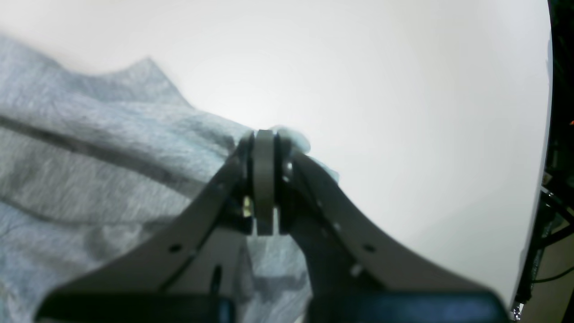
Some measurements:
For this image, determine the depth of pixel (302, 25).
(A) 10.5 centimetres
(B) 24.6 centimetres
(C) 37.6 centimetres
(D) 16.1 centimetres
B
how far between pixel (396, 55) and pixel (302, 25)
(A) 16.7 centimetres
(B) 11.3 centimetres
B
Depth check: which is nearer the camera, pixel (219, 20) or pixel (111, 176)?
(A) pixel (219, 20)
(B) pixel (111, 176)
B
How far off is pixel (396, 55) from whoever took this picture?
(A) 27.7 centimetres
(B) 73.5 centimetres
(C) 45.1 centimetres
A
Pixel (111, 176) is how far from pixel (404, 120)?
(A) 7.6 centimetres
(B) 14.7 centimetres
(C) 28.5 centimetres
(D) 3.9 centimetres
C
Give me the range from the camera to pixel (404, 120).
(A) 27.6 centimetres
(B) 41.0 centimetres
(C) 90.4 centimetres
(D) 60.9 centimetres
A
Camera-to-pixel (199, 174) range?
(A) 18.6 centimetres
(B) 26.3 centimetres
A
